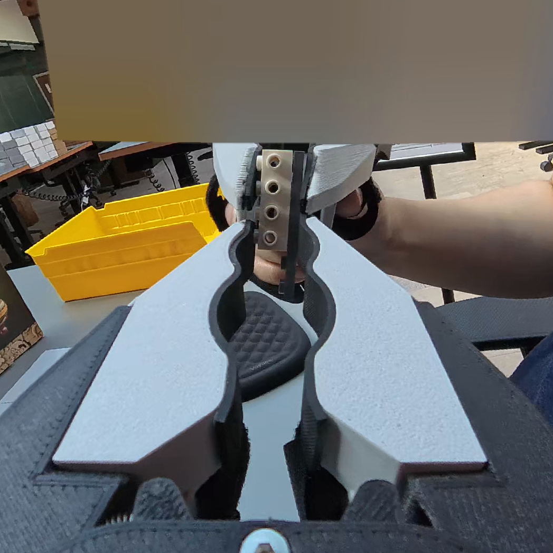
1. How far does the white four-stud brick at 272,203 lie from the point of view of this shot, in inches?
Approx. 5.3 in
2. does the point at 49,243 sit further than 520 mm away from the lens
Yes
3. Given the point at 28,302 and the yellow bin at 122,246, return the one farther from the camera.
The point at 28,302
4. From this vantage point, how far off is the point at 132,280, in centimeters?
Approx. 67.9 cm
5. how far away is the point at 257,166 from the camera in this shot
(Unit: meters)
Approx. 0.136 m
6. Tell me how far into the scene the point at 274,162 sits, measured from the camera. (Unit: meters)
Approx. 0.134 m
